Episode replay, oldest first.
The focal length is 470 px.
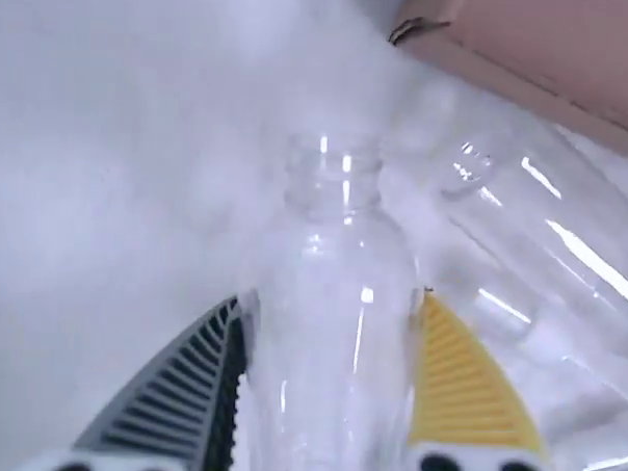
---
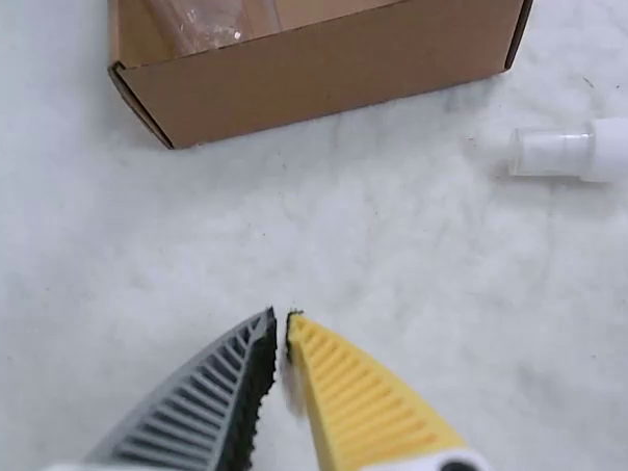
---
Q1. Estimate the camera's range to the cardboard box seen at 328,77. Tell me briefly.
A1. It's 7.5 inches away.

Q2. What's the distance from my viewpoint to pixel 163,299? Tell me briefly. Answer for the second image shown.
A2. 7.4 inches or so.

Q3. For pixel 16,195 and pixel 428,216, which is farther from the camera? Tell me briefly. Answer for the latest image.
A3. I'd go with pixel 16,195.

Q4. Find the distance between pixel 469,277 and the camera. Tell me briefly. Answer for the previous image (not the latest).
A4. 7.5 inches.

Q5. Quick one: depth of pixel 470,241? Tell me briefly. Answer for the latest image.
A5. The depth is 7.1 inches.

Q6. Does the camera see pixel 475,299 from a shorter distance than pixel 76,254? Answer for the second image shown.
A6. Yes.

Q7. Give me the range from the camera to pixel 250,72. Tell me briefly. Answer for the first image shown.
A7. 6.6 inches.

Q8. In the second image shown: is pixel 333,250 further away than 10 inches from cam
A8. No.

